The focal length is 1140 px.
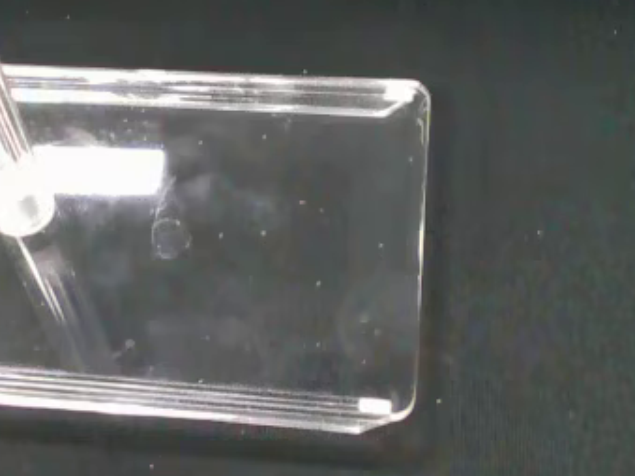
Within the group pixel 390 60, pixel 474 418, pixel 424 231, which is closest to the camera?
pixel 474 418

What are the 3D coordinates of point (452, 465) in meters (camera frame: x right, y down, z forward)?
(0.029, 0.049, 0.252)

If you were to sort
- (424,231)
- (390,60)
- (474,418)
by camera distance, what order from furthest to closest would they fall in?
1. (390,60)
2. (424,231)
3. (474,418)

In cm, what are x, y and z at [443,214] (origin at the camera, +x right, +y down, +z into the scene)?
(3.1, -0.6, 28.8)

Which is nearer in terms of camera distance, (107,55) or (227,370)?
(227,370)

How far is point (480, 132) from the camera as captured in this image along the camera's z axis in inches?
11.87

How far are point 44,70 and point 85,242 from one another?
0.061 m

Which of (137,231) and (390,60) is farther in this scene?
(390,60)

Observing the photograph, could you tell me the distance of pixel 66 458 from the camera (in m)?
0.255

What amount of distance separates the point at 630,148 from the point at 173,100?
0.390 ft

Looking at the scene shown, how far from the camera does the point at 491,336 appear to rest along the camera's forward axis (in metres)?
0.269

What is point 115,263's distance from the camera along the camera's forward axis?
281mm

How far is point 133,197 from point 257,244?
0.036 meters

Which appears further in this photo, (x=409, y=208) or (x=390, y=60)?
(x=390, y=60)

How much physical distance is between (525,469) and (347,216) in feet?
0.246

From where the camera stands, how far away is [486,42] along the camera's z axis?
12.54 inches

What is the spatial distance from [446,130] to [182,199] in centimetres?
7.1

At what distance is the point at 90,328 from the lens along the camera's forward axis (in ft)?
0.889

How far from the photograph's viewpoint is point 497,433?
0.256 metres

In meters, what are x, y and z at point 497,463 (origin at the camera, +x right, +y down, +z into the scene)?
(0.038, 0.049, 0.253)

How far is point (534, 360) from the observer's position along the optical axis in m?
0.266

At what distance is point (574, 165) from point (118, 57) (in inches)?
5.00

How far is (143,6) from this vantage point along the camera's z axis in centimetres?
33.0
